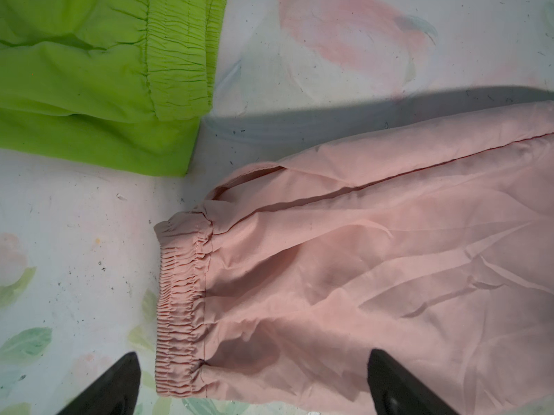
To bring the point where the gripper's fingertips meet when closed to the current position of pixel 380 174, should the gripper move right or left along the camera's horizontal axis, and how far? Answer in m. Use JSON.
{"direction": "right", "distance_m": 0.104}

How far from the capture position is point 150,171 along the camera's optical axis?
0.681 feet

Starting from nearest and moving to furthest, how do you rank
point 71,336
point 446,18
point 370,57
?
point 71,336 → point 370,57 → point 446,18

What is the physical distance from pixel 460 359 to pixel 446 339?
0.033 metres

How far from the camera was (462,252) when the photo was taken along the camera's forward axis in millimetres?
292

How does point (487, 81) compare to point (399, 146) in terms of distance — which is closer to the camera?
point (399, 146)

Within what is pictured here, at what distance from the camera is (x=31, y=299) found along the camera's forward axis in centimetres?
19.3

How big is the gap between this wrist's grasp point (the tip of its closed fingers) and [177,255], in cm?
11.1

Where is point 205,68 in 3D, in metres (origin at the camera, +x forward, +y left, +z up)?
(0.199, 0.061, 0.109)

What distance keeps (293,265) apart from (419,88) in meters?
0.240

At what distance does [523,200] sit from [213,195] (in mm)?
357

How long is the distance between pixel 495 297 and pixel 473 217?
10.1cm

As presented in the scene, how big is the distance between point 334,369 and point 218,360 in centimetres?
12.4

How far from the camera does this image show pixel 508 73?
32.4 centimetres

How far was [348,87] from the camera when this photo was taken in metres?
0.273

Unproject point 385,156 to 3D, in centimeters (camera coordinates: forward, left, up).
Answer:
(22.6, -9.7, 4.2)

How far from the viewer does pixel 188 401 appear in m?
0.224

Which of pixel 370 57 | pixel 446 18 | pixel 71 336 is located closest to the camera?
pixel 71 336

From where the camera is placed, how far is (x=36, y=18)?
0.579 ft

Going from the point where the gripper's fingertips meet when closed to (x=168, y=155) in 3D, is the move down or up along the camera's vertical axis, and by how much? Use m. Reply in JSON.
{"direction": "up", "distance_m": 0.101}

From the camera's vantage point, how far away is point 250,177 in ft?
0.694

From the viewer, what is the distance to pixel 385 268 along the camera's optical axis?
0.262 meters

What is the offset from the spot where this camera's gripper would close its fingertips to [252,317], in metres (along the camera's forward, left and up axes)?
(0.119, 0.013, -0.039)

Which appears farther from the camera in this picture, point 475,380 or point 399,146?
point 475,380

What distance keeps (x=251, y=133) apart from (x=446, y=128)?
18.7cm

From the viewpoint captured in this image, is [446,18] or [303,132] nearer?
[303,132]

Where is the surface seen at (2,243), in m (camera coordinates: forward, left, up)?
(0.189, 0.255, -0.030)
